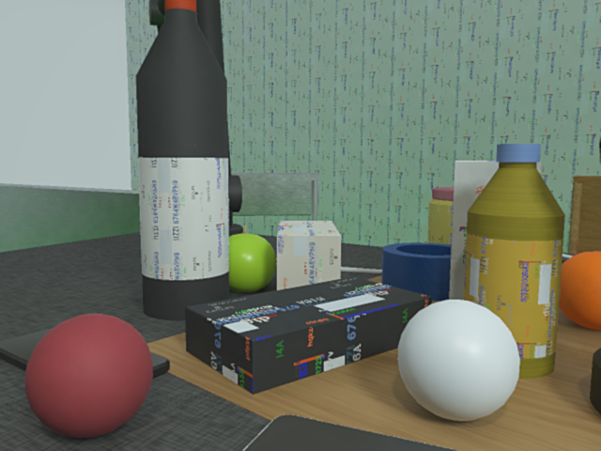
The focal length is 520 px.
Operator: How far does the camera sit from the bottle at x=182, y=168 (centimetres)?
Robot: roughly 48.4 cm
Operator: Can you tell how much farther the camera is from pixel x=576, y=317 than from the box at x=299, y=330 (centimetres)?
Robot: roughly 11.0 cm
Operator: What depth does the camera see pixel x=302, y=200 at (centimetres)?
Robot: roughly 221.7 cm
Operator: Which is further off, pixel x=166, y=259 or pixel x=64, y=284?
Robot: pixel x=64, y=284
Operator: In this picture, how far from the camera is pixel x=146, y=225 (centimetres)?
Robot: roughly 50.3 cm
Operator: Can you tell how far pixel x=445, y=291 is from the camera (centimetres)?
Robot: roughly 57.6 cm
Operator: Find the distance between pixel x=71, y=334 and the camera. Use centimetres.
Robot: roughly 27.5 cm
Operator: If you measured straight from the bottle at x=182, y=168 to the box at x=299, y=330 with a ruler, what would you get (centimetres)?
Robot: roughly 20.6 cm
